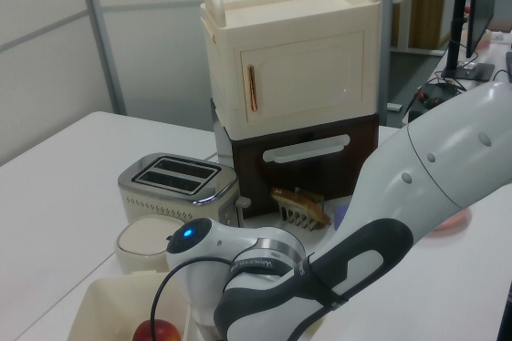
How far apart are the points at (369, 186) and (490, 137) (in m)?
0.128
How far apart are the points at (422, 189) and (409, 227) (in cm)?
4.2
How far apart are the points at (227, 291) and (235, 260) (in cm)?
5.8
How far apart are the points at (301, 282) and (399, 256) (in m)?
0.106
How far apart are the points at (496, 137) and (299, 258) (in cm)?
28.8
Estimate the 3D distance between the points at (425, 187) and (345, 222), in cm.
9.0
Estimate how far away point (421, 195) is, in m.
0.566
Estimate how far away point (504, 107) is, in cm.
52.9
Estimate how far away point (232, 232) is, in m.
0.714
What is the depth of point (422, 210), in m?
0.572
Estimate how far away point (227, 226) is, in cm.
72.7
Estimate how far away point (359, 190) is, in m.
0.603
